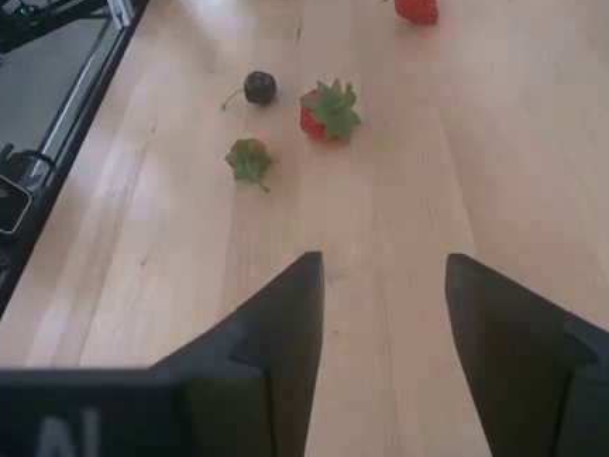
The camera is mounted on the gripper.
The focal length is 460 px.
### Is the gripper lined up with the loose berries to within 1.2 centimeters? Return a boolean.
false

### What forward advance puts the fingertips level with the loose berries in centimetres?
18.4

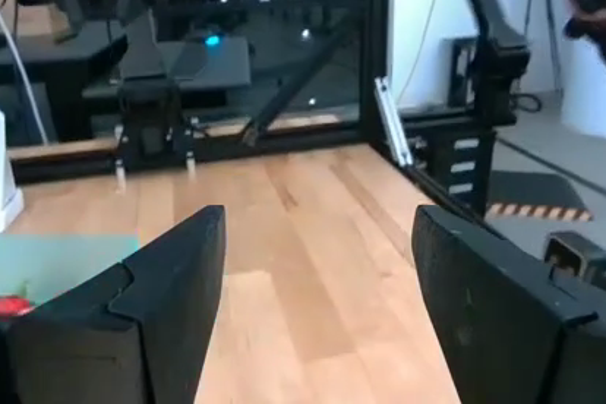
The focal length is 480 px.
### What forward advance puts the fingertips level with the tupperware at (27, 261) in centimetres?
28.6

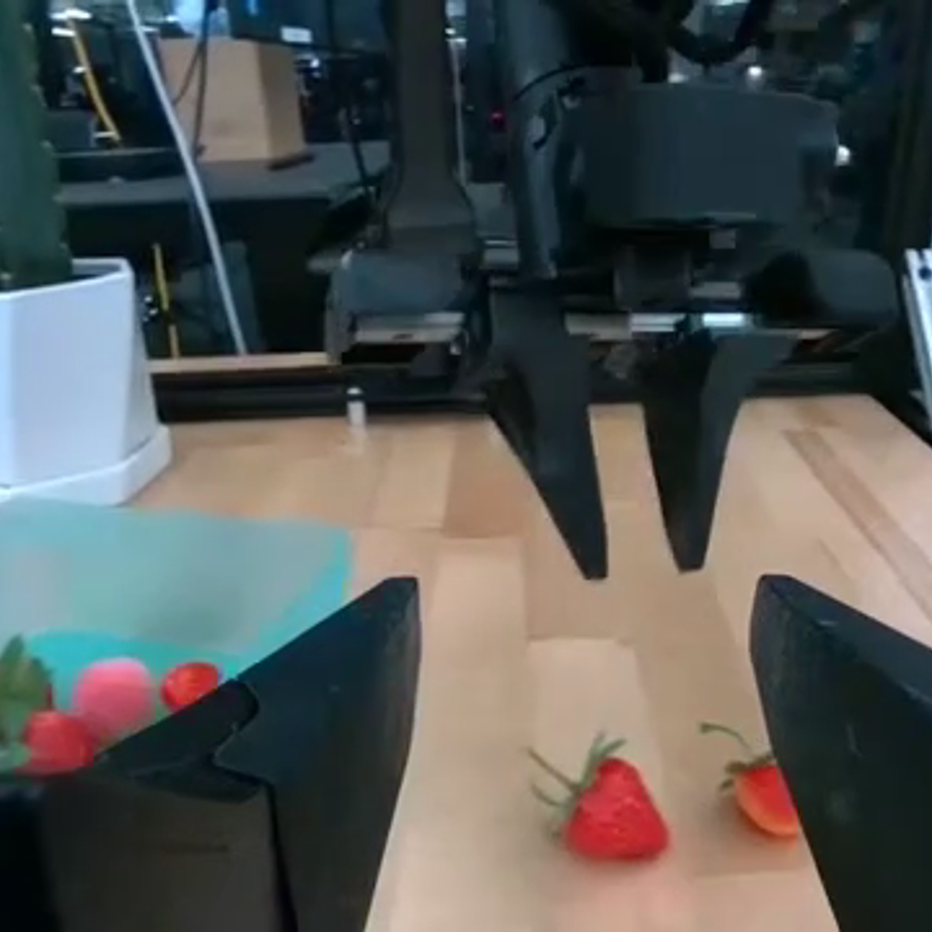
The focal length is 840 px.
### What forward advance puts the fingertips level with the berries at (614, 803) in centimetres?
12.3

